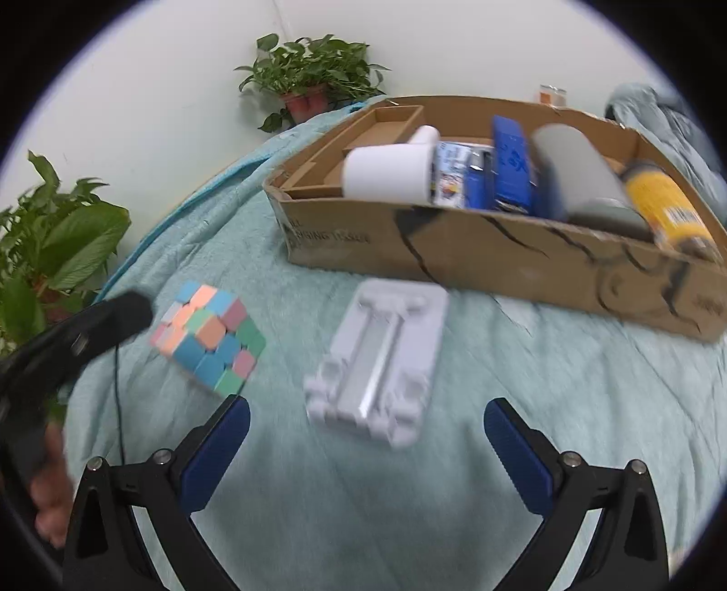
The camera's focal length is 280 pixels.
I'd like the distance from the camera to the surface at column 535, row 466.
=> 0.064 meters
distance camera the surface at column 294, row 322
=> 0.213 meters
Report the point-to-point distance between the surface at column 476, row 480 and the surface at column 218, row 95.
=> 1.044 meters
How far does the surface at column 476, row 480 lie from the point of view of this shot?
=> 0.118 meters
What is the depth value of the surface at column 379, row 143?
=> 0.300 meters
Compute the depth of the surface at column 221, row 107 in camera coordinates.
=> 0.618 meters
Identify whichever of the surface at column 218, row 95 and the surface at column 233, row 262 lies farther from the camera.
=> The surface at column 218, row 95
